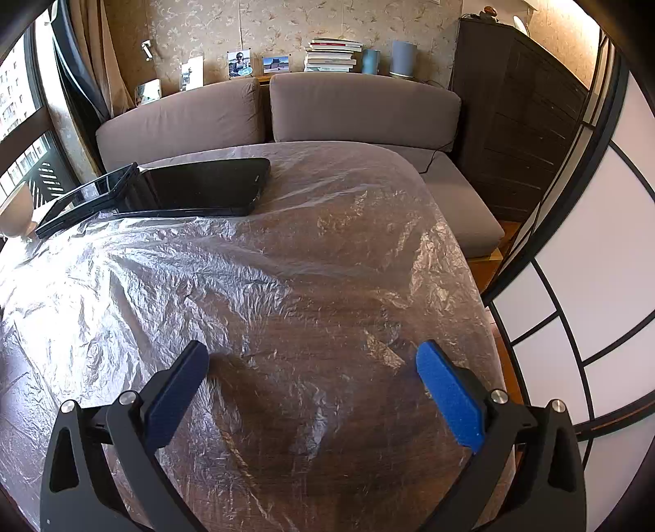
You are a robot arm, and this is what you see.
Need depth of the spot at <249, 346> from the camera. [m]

Somewhere near 0.119 metres.

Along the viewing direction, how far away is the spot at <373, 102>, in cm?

Its depth is about 91.9 centimetres.

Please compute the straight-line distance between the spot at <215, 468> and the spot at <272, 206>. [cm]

I'd say 17.2 centimetres.

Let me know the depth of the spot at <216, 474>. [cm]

Depth: 8.0 centimetres.

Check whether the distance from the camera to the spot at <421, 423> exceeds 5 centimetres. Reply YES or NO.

YES

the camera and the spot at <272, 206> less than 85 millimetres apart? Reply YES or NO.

NO

